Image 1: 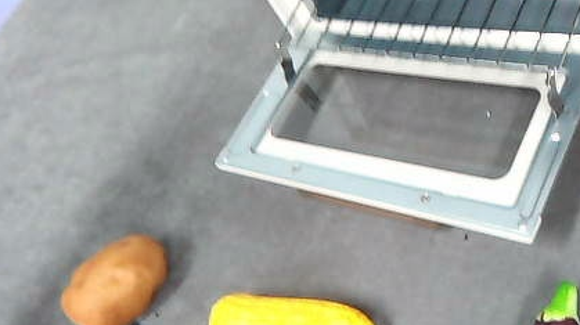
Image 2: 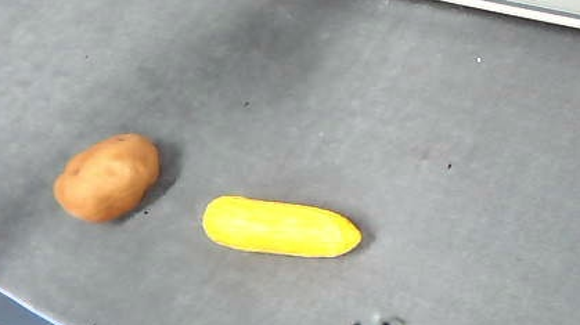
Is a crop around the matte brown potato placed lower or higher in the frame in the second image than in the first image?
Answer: higher
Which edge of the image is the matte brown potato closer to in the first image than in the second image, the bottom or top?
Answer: bottom
